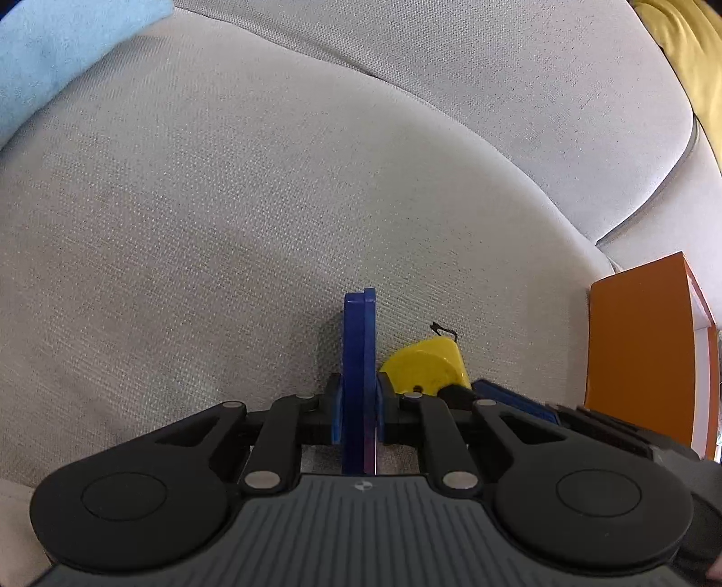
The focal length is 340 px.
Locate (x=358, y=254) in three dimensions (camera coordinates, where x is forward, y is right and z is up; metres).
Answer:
(0.185, -0.008, 0.026)

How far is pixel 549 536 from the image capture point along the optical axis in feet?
0.13

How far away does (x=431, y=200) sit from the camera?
224 millimetres

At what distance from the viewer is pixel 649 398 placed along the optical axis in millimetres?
204

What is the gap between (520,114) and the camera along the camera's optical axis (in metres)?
0.30

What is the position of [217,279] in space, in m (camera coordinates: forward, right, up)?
(0.146, -0.072, 0.011)

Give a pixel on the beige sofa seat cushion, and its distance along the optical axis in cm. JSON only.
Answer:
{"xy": [225, 225], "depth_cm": 15.3}

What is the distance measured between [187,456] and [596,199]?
50.0 cm

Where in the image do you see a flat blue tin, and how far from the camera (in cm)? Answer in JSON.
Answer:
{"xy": [359, 361], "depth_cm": 13.2}

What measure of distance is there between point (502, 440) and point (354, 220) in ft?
0.49

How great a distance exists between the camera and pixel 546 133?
31.4 cm

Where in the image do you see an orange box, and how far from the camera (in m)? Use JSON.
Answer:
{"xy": [640, 342], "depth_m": 0.233}

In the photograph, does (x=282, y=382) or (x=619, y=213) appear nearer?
(x=282, y=382)

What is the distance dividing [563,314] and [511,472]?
0.834ft

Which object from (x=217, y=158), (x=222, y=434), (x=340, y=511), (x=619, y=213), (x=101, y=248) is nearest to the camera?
(x=340, y=511)

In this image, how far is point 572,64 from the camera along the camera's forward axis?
0.25m

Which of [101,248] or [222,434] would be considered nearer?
[222,434]

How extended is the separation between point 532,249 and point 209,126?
264 millimetres

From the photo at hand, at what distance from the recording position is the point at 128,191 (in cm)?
13.2

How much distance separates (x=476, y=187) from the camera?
0.26 m
